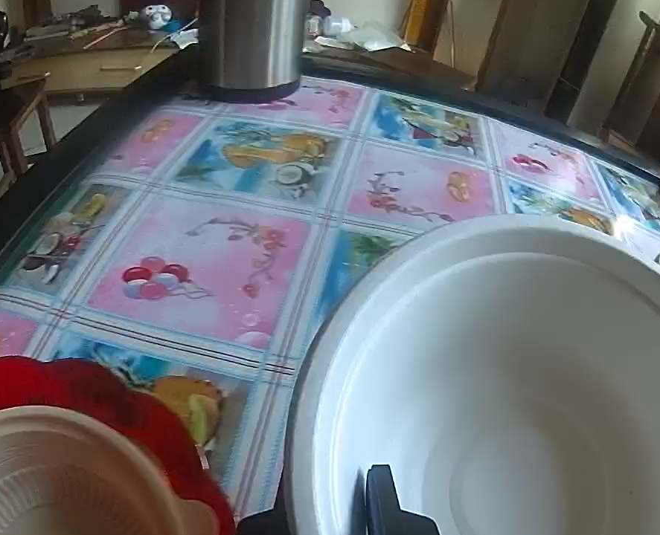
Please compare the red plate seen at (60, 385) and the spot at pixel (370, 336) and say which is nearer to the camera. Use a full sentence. Comparing how far the red plate seen at (60, 385) and the spot at pixel (370, 336) are from the camera, the nearer is the spot at pixel (370, 336).
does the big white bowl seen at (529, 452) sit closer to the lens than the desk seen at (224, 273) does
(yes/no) Yes
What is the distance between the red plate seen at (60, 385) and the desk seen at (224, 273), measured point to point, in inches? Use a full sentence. In the real scene, the red plate seen at (60, 385) and the desk seen at (224, 273) are separated by 5 in, point to point.
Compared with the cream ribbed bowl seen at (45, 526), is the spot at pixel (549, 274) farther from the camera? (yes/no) No
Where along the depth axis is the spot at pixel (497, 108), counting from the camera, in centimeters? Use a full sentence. The spot at pixel (497, 108) appears at a camera distance of 59 cm.
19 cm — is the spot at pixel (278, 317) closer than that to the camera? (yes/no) No
